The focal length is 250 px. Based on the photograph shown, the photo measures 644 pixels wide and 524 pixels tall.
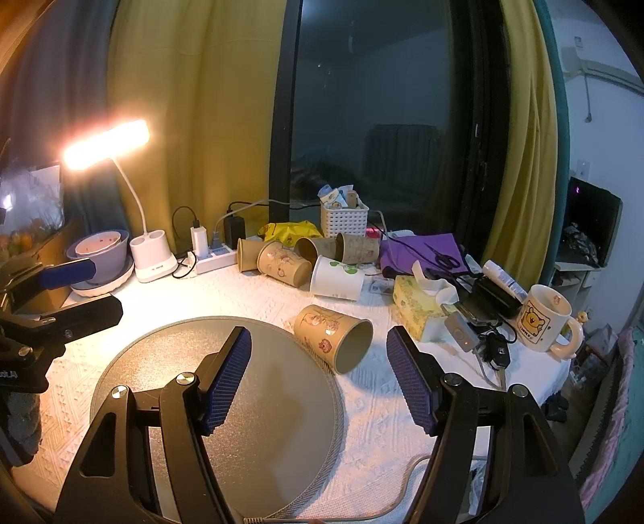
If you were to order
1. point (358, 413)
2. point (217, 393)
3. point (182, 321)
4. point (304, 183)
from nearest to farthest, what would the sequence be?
point (217, 393)
point (358, 413)
point (182, 321)
point (304, 183)

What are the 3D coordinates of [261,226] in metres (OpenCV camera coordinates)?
(-0.135, -0.095, 0.581)

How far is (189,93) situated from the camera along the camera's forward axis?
1.173 ft

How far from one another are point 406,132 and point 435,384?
91.7cm

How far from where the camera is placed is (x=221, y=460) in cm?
16.9

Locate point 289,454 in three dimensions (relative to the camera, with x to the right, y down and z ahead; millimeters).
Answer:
(-27, 178, 187)

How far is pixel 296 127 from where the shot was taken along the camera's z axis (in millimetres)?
584

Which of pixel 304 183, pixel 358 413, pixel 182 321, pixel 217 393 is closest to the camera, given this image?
pixel 217 393

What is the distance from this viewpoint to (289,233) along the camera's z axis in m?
0.536

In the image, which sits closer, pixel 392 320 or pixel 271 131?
pixel 392 320

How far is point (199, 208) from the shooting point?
0.496 meters

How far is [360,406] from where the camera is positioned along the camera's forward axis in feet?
0.792

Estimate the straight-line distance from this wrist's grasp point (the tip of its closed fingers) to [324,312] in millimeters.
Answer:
169

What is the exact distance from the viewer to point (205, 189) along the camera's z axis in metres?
0.476

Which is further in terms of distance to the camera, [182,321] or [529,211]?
[529,211]

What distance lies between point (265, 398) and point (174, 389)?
0.206 m

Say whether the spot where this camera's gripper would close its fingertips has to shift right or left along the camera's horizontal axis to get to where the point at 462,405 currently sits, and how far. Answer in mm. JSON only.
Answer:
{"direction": "right", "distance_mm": 43}

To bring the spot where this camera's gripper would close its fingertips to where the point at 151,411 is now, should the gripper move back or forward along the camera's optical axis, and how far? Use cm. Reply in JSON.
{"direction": "back", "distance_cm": 7.1}

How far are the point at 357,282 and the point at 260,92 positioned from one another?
41.9 cm

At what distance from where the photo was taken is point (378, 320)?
37.5 centimetres

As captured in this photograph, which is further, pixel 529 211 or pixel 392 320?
pixel 529 211

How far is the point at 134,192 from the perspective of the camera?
0.379 meters

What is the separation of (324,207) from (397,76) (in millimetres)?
591

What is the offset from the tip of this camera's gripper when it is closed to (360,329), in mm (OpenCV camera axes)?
(50, 39, 162)

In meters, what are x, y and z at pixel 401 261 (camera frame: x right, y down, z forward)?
(0.174, -0.011, 0.503)

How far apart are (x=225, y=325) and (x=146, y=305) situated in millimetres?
169

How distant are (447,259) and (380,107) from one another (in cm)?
54.1
